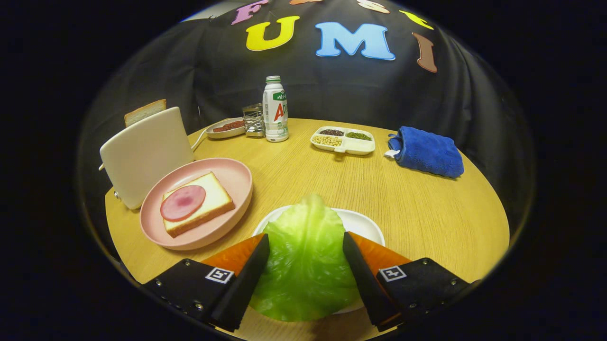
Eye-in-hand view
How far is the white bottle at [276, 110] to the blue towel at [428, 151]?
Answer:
Roughly 38.7 cm.
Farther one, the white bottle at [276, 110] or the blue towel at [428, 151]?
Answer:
The white bottle.
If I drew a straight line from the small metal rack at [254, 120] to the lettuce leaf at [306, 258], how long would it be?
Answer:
I get 43.2 cm.
